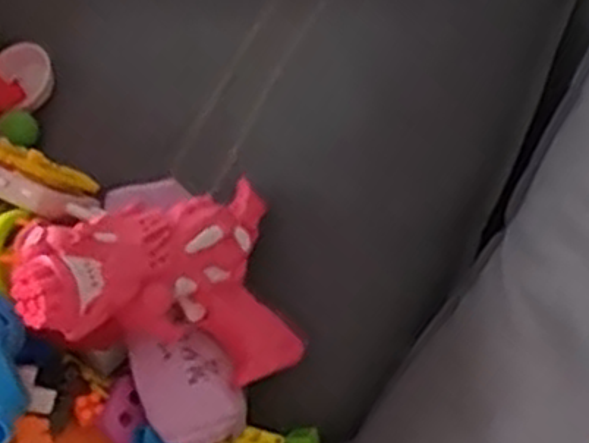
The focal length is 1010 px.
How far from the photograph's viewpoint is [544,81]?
786 millimetres

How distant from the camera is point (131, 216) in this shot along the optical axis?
0.673 meters

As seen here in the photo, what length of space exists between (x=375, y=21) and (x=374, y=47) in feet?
0.080

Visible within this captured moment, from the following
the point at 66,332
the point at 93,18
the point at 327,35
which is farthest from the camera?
the point at 93,18

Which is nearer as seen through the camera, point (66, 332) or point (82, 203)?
point (66, 332)

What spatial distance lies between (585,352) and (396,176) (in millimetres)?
237

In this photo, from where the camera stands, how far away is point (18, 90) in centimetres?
83.8

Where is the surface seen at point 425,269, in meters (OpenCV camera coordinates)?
(0.102, 0.037, 0.779)

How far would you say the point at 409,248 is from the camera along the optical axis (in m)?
0.782

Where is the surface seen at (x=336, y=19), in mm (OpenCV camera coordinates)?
(34, -160, 818)

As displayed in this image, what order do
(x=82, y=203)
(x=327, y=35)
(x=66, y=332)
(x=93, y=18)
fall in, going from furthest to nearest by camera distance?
1. (x=93, y=18)
2. (x=327, y=35)
3. (x=82, y=203)
4. (x=66, y=332)

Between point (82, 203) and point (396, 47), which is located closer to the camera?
point (82, 203)

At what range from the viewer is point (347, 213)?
78.5cm

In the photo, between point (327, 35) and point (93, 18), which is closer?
point (327, 35)

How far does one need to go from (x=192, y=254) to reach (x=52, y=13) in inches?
13.21

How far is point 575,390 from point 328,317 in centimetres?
21.9

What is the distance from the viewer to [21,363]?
0.689 m

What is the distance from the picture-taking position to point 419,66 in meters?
0.807

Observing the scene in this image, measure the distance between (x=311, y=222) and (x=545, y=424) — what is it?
25.4 cm

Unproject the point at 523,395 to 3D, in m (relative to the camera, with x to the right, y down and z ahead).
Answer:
(0.145, 0.110, 0.622)

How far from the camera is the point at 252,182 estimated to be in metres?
0.767

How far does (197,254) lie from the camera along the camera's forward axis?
2.246 feet

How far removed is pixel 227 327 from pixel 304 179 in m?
0.146
